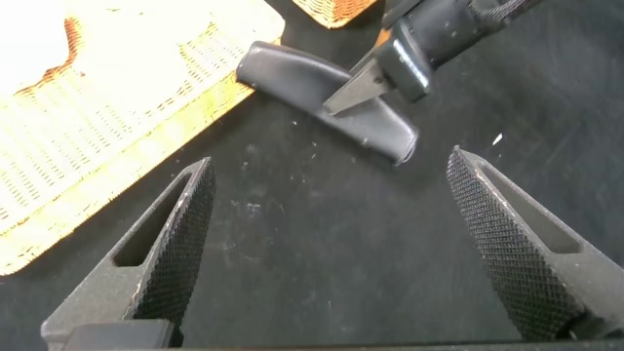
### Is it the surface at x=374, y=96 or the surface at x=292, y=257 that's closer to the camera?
surface at x=374, y=96

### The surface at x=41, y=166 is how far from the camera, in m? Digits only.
0.347

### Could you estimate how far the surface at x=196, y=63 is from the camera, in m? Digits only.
0.411

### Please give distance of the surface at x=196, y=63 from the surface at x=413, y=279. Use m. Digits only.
0.372

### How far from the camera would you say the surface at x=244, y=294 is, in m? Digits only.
0.319

